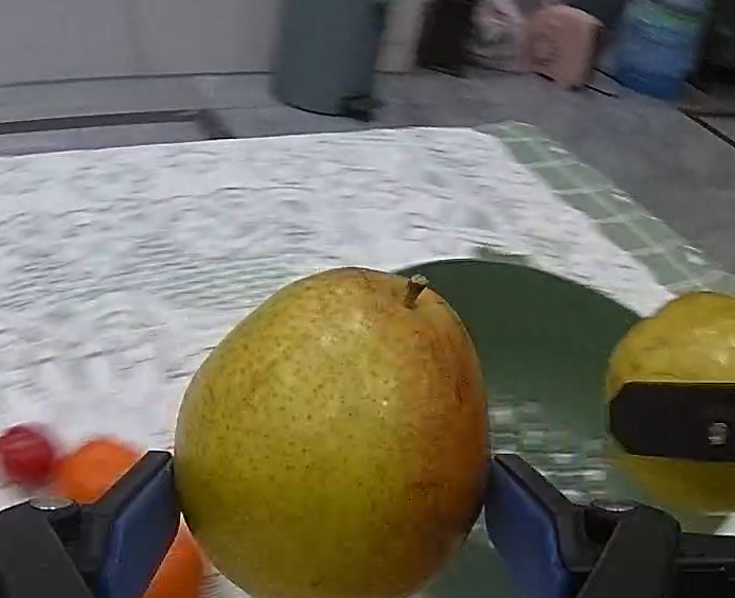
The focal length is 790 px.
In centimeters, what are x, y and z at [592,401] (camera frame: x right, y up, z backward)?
(12.4, -5.6, -42.0)

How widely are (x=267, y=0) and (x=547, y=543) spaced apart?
6.083 feet

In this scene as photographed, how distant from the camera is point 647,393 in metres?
0.183

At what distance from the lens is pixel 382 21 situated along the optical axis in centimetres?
169.3

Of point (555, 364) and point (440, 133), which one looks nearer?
point (555, 364)

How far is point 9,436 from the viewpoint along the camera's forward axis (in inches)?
12.68

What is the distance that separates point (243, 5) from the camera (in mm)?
1766

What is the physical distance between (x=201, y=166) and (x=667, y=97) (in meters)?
2.277

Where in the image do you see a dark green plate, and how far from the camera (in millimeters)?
(532, 337), 420 millimeters

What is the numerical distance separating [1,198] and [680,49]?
2.394m

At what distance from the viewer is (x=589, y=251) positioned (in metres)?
0.619

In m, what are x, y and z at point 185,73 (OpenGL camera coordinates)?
(-0.432, 0.537, -1.804)

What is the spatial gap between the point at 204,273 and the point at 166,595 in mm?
256

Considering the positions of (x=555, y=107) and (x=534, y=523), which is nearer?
(x=534, y=523)

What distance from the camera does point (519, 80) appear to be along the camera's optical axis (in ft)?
7.399

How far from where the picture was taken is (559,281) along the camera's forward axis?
412 mm

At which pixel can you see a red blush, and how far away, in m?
(330, 438), 0.124 m

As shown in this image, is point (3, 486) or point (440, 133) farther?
point (440, 133)

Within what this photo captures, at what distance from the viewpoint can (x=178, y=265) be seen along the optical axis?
1.611 feet
